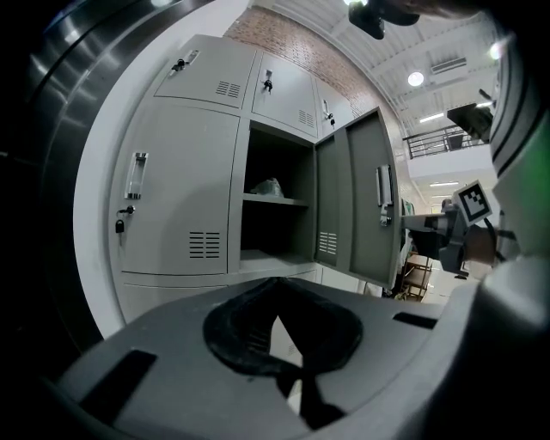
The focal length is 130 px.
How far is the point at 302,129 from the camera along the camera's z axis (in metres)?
0.398

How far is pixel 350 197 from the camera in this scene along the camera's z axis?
31.6 centimetres

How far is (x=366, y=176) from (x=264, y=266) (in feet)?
1.184

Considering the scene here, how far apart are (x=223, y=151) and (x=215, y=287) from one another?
332mm

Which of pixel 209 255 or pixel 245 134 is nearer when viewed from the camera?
pixel 209 255

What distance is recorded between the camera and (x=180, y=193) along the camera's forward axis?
244 mm

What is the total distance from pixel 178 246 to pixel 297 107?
1.888 feet

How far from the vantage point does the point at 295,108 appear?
0.385 meters

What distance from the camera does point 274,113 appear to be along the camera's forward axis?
1.140 feet

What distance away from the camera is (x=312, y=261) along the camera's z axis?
1.368ft

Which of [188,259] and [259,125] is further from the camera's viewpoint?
[259,125]

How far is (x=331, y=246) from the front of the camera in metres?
0.377

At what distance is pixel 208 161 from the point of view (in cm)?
26.9

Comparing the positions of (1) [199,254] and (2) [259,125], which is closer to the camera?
(1) [199,254]

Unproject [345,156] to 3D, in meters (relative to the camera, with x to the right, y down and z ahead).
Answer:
(0.195, -0.175, 0.322)

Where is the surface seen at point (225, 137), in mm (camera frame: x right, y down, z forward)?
(-128, -207, 285)

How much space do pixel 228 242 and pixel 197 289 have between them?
13.7 cm

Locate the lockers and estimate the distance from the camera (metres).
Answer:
(185, 207), 0.249 metres
